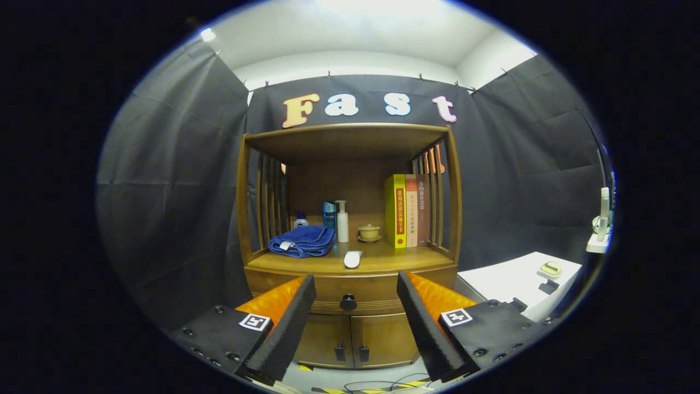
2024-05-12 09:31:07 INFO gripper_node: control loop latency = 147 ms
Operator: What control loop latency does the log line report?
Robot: The log line reports a control loop latency of 147 ms.
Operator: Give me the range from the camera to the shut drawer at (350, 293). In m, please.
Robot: approximately 0.407 m
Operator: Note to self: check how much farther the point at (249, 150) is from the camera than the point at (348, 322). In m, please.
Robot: approximately 0.069 m
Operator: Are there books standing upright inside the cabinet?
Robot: Yes, there are.
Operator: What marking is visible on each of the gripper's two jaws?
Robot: Each jaw bears a square black-and-white marker.
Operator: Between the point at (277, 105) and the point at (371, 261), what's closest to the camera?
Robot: the point at (371, 261)
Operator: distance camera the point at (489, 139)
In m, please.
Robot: approximately 1.096 m
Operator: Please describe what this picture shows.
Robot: A two-jawed gripper faces a wooden cabinet holding books, bottles, a folded cloth and a small pot, with dark curtains and decorative letters behind it.
